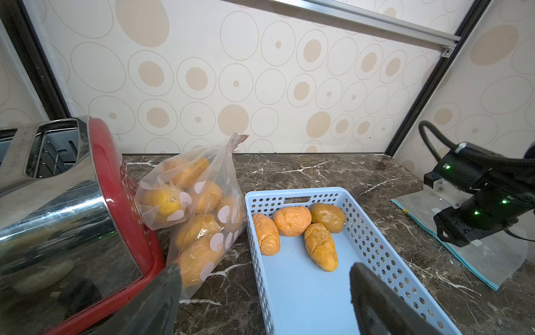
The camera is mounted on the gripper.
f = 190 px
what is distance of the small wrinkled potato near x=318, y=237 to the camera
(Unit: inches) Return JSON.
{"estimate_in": 14.7}
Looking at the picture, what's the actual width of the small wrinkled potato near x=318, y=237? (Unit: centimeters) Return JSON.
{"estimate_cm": 5.5}
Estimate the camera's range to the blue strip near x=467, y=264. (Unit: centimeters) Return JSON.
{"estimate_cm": 44.6}
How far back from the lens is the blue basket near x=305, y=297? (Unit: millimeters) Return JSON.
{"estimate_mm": 330}
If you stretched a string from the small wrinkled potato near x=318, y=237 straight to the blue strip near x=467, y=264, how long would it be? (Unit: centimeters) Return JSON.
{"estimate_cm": 39.1}
